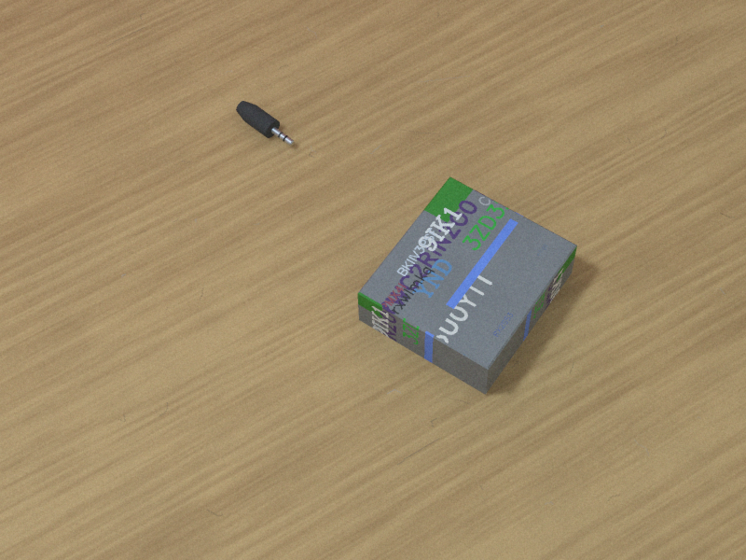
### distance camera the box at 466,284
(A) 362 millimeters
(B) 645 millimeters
(B)

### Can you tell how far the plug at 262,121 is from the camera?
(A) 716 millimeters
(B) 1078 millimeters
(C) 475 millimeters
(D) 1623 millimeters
(A)

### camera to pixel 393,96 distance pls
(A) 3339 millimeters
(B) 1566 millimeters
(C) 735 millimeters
(C)

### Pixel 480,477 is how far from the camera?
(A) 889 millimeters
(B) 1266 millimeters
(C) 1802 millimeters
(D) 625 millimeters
(D)

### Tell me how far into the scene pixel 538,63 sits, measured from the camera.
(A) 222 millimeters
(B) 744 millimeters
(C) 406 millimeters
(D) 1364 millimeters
(B)

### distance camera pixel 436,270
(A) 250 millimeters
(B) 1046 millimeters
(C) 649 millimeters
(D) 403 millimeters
(C)

